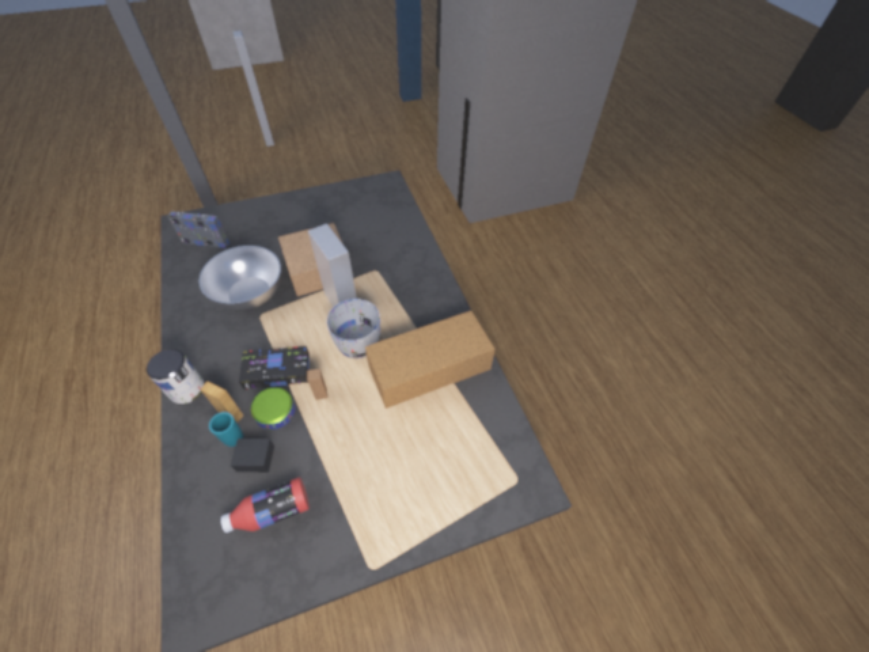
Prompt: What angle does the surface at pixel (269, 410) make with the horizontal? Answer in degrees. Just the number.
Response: 0

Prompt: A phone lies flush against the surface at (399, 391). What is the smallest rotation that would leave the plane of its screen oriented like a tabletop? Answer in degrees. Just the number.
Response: 89

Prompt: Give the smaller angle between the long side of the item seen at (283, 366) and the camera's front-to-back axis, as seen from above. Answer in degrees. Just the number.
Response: 81

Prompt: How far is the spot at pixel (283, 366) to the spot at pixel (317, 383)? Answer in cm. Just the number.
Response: 11.5

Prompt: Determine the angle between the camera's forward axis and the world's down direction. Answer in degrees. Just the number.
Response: 37

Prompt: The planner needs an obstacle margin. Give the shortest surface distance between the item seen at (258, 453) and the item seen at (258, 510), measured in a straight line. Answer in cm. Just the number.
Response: 4.7

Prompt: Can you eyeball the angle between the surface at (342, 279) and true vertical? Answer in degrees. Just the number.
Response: 0

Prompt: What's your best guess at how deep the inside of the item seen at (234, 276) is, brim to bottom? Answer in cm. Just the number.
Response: 7.0

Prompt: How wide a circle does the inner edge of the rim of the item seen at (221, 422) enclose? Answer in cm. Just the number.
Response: 3.8

